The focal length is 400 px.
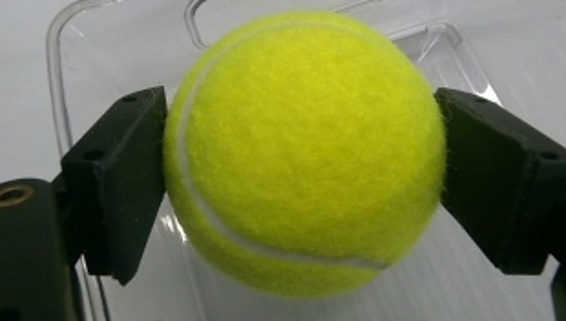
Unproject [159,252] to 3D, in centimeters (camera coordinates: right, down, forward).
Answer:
(-4.8, 3.5, 15.2)

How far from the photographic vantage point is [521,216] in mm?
80

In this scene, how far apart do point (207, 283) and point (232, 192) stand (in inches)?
3.05

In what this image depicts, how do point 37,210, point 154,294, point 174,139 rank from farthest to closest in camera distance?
point 154,294
point 174,139
point 37,210

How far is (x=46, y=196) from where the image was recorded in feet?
0.24

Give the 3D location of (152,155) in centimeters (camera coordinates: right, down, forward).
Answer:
(-3.2, -0.1, 9.5)

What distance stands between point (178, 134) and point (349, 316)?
98 mm

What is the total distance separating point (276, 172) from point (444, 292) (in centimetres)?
10.4

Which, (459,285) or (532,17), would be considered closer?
(459,285)

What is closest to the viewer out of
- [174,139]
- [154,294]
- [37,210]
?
[37,210]

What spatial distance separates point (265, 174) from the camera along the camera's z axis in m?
0.08

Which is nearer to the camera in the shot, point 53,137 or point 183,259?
point 183,259

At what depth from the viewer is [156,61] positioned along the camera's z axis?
0.585 ft

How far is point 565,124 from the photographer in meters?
0.17

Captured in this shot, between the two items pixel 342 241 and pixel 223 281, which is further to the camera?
pixel 223 281

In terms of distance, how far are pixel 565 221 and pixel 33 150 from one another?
20.0 cm

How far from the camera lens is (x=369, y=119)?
0.09 m

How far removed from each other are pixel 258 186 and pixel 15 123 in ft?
0.52

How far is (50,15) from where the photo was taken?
202mm

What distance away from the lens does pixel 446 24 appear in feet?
0.59

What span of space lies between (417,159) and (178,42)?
0.436 feet

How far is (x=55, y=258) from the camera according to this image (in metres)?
0.06

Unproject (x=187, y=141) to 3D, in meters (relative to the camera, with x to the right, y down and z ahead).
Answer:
(-0.022, -0.004, 0.092)
